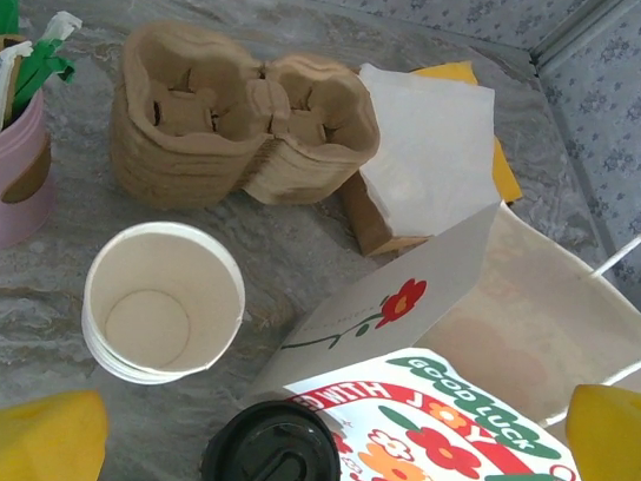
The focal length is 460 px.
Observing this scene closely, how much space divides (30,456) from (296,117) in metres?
0.39

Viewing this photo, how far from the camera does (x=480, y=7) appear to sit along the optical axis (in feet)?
2.42

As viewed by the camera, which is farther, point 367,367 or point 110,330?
point 110,330

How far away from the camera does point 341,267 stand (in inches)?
19.77

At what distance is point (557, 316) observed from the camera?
27.3 centimetres

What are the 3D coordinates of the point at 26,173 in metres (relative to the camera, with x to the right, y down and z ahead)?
(-0.197, -0.044, 0.309)

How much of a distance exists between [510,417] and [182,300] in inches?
9.84

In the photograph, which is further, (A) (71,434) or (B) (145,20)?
(B) (145,20)

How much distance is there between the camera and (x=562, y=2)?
0.76m

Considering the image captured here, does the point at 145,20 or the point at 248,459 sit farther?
the point at 145,20

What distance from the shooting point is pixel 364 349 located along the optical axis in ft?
0.81

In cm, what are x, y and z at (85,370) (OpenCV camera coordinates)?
(-18.8, 10.4, 36.9)

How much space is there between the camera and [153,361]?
1.129ft

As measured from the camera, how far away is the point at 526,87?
781mm

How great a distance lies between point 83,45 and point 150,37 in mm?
192

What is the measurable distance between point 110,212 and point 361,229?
0.825 feet

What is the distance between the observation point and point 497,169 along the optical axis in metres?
0.58
